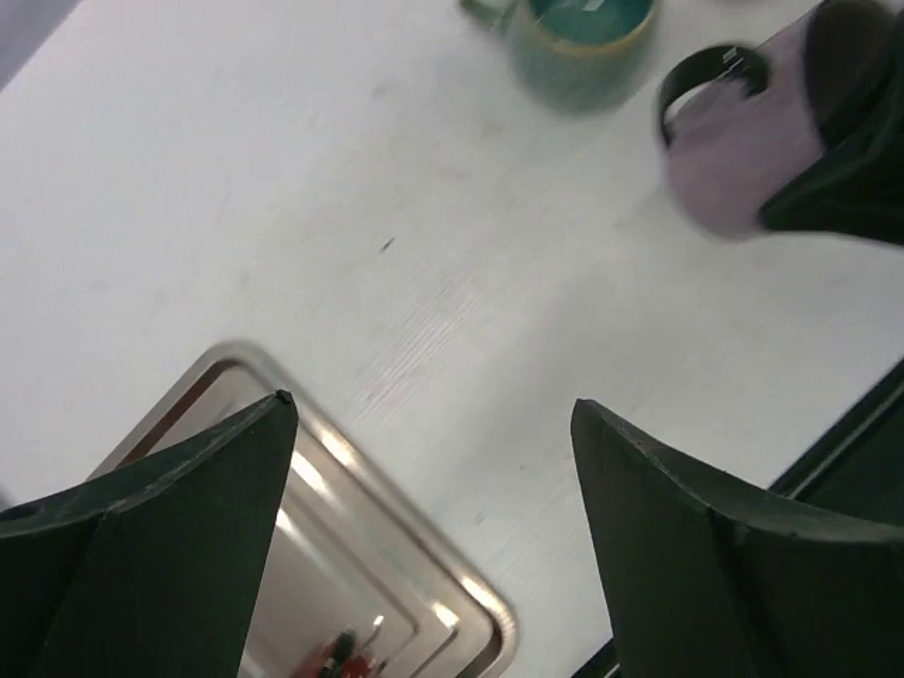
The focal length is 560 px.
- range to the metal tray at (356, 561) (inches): 17.7
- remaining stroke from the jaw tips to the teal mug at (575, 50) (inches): 11.5
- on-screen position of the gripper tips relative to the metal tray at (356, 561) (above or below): above
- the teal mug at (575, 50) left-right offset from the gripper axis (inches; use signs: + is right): 3.2
